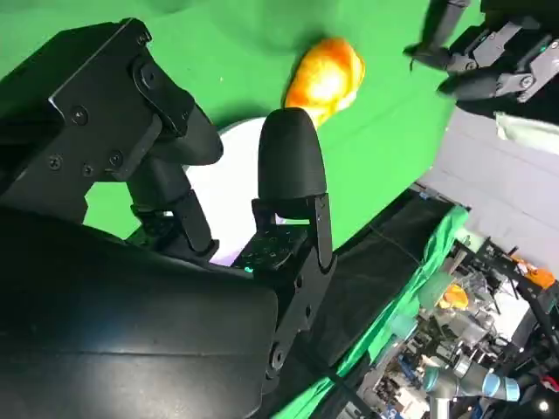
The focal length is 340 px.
Operator: How far back from the lens is the surface at (x=312, y=75) (centimetres)?
Robot: 29.0 centimeters
Operator: Tell me the distance from the viewpoint to the surface at (x=489, y=85). Give it in centimetres.
Robot: 21.5 centimeters
Operator: Say the depth of the surface at (x=95, y=17). Give it in centimetres.
Robot: 18.5 centimeters
Operator: Is the surface at (x=123, y=218) in excess of 60 centimeters from the lens? Reply YES or NO.
Robot: NO
Operator: What's the camera depth reading for the surface at (x=244, y=181) (centimetres)?
Robot: 32.6 centimeters
Operator: what's the real distance the surface at (x=489, y=85) to the surface at (x=244, y=181)
Give it in centimetres.
Robot: 20.6 centimeters
